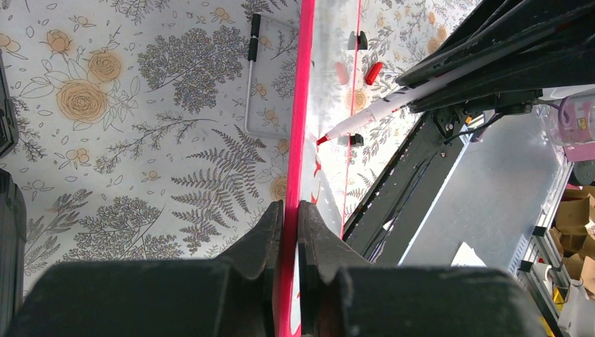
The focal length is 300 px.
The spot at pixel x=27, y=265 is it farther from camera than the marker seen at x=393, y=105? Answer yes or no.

yes

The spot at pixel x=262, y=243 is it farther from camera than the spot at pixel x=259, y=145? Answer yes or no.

no

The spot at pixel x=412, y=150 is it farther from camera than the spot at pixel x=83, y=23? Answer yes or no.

yes

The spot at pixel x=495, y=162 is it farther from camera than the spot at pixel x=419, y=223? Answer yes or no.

yes

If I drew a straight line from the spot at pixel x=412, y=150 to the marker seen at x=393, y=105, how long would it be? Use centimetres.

39.7 centimetres

